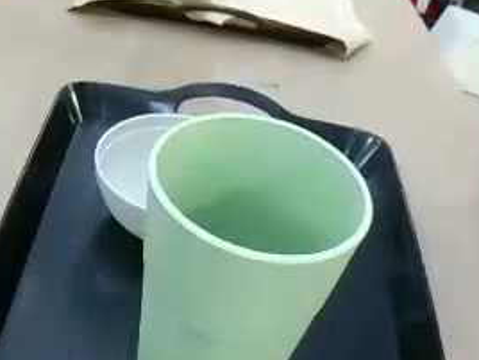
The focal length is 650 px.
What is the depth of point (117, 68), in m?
0.616
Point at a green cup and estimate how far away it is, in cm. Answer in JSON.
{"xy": [243, 278], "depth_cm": 21.9}
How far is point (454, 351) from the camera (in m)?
0.411
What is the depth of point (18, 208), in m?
0.424
